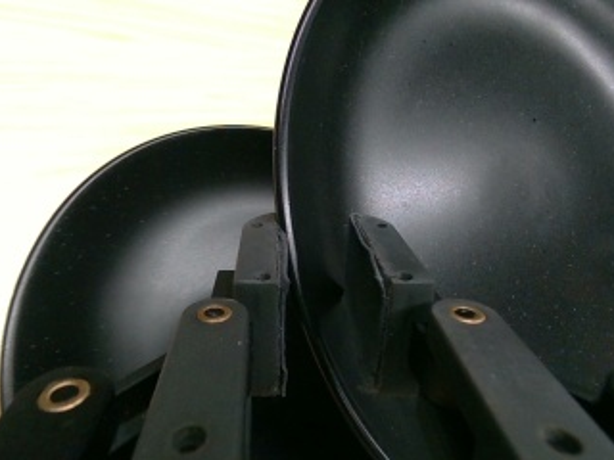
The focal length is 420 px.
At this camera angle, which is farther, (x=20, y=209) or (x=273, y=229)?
(x=20, y=209)

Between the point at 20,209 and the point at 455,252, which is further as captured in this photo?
the point at 20,209

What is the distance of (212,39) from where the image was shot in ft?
1.01

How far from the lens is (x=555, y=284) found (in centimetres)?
16.6

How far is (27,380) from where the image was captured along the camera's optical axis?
11.5 cm

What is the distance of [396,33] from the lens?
0.501 feet

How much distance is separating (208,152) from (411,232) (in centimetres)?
10.2

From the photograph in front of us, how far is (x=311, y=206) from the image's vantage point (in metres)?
0.12

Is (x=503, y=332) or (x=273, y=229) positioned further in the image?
(x=273, y=229)

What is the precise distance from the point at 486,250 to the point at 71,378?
0.14 m

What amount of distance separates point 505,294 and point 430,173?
52mm

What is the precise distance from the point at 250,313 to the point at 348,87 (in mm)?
92

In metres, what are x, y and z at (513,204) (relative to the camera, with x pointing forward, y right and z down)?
(0.166, 0.080, -0.010)

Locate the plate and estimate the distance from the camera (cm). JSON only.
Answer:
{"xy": [497, 173], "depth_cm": 16.6}

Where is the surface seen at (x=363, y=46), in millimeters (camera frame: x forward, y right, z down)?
(143, 19, -62)

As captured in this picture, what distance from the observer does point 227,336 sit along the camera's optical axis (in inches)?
2.53

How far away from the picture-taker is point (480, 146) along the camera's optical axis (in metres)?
0.16

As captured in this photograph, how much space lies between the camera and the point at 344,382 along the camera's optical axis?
0.09 metres
